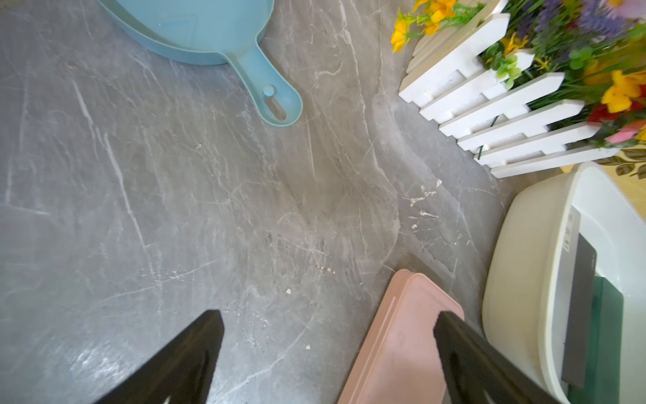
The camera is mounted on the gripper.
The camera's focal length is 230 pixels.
Still short of the pink case at column 395, row 373 after the jaws advance 2.5 cm straight ahead?
=> yep
how should u move the fingers to reach the blue scoop at column 196, row 31 (side, height, depth)
No need to be exact.
=> left: 11 cm / up: 12 cm / forward: 18 cm
How far do I need to slide sideways to line up with the pink case at column 395, row 373? No need to be exact.
=> right: 7 cm
To aim straight at the pink case at column 395, row 373, how far up or down in the end effector's frame should the gripper travel? No need to be exact.
=> down: 15 cm
